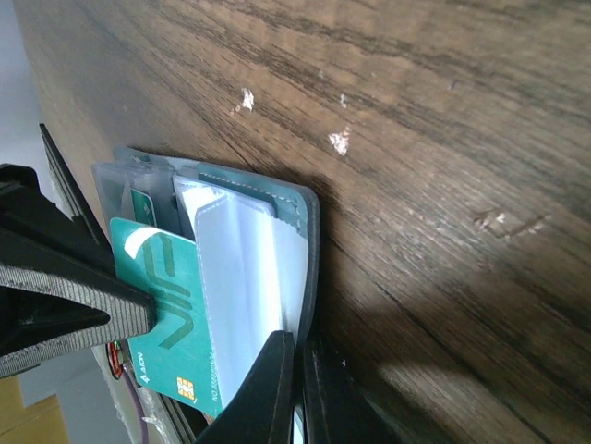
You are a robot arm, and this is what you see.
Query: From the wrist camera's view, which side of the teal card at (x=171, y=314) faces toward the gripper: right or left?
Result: Right.
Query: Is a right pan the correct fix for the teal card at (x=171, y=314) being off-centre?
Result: No.
